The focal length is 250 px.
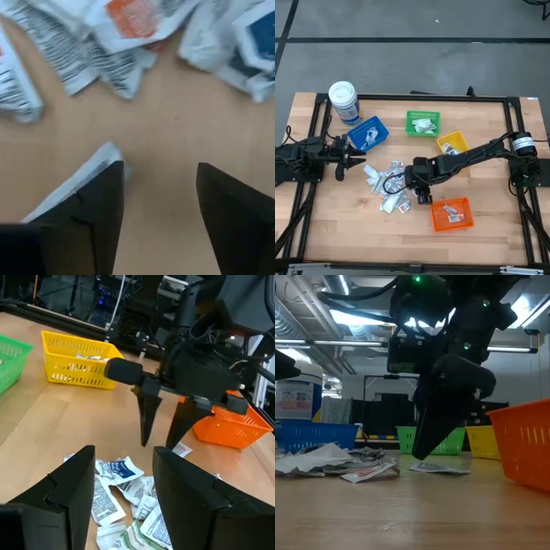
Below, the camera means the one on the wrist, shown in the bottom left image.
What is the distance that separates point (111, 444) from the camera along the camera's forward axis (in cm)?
33.5

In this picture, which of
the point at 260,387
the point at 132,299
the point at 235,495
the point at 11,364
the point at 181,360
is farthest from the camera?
the point at 260,387

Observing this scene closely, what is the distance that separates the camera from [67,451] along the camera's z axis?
0.955 feet

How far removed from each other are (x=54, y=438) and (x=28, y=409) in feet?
0.23

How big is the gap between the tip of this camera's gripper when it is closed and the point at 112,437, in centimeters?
24.4

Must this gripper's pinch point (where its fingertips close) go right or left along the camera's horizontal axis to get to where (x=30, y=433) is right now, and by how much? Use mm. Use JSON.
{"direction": "left", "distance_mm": 125}

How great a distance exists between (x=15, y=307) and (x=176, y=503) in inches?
29.82

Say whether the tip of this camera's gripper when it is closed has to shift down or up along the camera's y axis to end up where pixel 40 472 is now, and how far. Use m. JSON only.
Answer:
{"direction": "down", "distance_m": 0.043}

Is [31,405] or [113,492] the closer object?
[113,492]

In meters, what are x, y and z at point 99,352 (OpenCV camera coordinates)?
(-0.080, -0.125, 0.512)

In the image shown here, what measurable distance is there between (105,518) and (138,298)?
54.8 centimetres

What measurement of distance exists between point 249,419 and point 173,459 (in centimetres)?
42.4

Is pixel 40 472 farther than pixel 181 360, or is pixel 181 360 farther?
pixel 181 360

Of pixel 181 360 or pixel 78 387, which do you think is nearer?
pixel 181 360

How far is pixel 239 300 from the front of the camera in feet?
0.77

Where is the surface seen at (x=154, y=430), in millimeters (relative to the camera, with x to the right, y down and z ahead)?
(26, 29, 410)

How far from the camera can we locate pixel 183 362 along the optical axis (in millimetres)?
278

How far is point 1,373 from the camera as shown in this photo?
0.31 metres

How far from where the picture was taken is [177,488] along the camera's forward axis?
0.262 feet

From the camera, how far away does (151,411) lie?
0.32 m

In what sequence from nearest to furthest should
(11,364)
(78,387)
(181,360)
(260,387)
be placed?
1. (181,360)
2. (11,364)
3. (78,387)
4. (260,387)

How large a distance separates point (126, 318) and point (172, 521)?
2.171 ft

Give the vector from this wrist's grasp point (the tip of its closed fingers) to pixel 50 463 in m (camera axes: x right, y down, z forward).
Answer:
(-0.091, 0.037, 0.156)

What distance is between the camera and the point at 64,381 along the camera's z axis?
42.1 centimetres

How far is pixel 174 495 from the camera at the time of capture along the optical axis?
0.269 feet

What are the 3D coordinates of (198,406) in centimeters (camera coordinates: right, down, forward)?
(7.5, -0.7, 32.6)

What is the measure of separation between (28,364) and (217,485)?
0.45 meters
